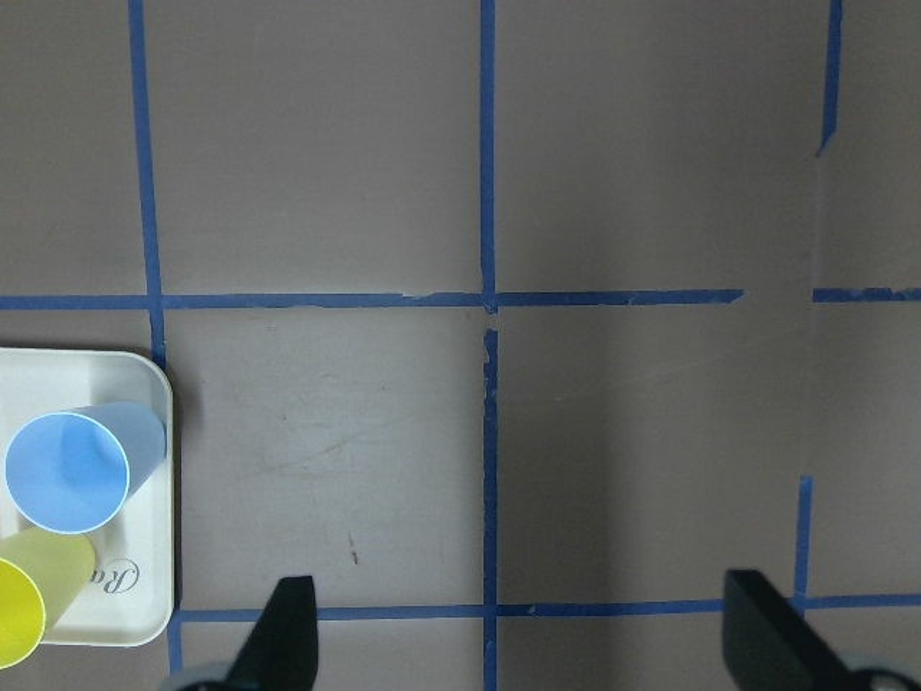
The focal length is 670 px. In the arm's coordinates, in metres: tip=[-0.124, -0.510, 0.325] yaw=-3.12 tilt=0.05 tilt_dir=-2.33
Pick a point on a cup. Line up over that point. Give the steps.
Cup: pixel (78, 461)
Going straight down, the gripper lands at: (470, 390)
Error right in the image: about -0.275 m
Error up in the image: about -0.041 m
Image right, in the arm's axes = (cos(yaw), sin(yaw)) = (cos(-3.12), sin(-3.12)) = (-1.000, -0.022)
Image up, in the arm's axes = (-sin(yaw), cos(yaw)) = (0.022, -1.000)
Move = error right * image right + error up * image up = -0.275 * (-1.000, -0.022) + (-0.041) * (0.022, -1.000) = (0.274, 0.047) m
Target = tip + move = (-0.124, -0.510) + (0.274, 0.047) = (0.150, -0.463) m
Distance to move = sqrt(0.274^2 + 0.047^2) = 0.278 m
Lined up before moving (within 0.02 m)? 0.278 >= 0.02, so no
